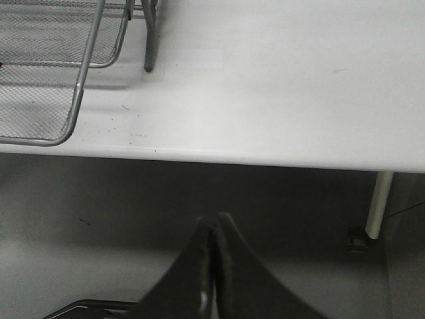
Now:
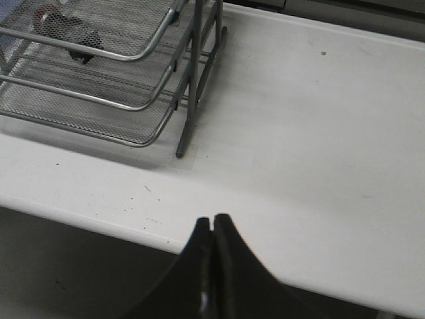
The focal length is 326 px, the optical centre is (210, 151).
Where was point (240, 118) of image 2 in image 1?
[203, 18]
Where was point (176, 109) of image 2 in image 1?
[130, 19]
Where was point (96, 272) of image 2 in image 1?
[114, 205]
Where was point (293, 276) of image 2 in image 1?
[274, 156]
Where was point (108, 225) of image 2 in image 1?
[96, 148]
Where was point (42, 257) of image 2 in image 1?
[60, 202]
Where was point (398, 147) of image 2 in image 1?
[366, 13]
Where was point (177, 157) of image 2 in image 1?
[147, 71]
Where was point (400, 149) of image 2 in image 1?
[368, 16]
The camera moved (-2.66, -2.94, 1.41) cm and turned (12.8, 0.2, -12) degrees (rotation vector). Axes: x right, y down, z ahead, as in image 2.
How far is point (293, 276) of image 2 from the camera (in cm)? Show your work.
In image 1: (274, 156)
Lens distortion: small
With the camera's turn undone = (274, 156) rotated by (-12.8, -0.2, 12) degrees = (265, 244)
Disparity in y = 244 - 276 = -32 px
Pixels from centre = 244 - 151 = 93 px
Depth = (focal length × move down - pixels from centre × move ahead) / disparity = (326 × (-2.94) - 93 × 1.41) / (-32) = (-958.44 - 131.13) / (-32) = -1089.57 / (-32) = 34.0 cm
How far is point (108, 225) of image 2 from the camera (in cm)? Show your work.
In image 1: (96, 148)
Lens distortion: small
With the camera's turn undone = (96, 148) rotated by (-12.8, -0.2, 12) degrees = (88, 197)
Disparity in y = 197 - 225 = -28 px
Pixels from centre = 197 - 151 = 46 px
Depth = (focal length × move down - pixels from centre × move ahead) / disparity = (326 × (-2.94) - 46 × 1.41) / (-28) = (-958.44 - 64.86) / (-28) = -1023.3 / (-28) = 36.5 cm
